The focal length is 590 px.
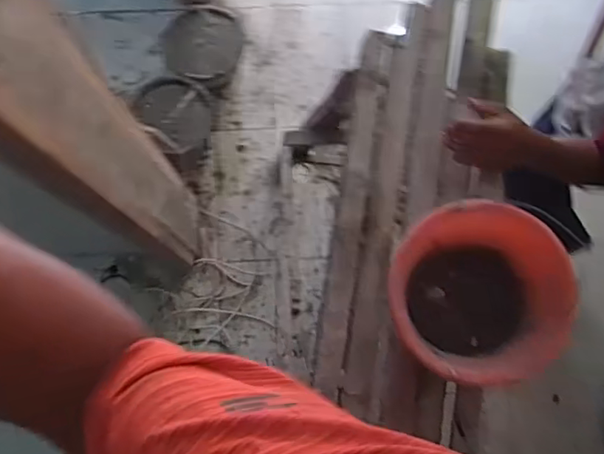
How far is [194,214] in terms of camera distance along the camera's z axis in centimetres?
204.7

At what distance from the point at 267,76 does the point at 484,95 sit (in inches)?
48.13

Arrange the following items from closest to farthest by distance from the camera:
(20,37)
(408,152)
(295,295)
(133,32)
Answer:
1. (20,37)
2. (408,152)
3. (295,295)
4. (133,32)

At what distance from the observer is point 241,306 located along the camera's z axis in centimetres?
205.1

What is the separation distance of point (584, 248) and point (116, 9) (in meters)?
1.990

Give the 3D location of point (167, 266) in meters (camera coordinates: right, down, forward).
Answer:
(-0.440, 0.130, 1.939)

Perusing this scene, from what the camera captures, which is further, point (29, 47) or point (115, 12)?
point (115, 12)

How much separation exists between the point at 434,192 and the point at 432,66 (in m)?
0.231

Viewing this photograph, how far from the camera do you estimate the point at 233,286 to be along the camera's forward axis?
80.42 inches

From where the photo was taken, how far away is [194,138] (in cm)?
203.6

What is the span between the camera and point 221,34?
191.2 cm

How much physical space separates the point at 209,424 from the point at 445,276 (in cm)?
65.1

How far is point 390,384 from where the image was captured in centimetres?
93.2

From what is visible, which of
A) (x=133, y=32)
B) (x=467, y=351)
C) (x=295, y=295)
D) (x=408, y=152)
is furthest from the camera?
(x=133, y=32)

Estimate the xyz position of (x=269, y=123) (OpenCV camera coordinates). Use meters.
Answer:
(-0.123, -0.385, 2.206)

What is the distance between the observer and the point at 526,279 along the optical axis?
2.758 feet

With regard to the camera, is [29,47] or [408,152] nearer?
[29,47]

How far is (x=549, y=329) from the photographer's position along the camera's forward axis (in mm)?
863

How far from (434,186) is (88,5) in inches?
73.73

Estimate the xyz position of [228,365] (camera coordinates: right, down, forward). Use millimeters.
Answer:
(-45, 84, 359)

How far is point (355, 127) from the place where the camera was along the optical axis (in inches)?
39.93

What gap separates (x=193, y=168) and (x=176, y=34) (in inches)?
18.65

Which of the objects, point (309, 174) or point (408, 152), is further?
point (309, 174)
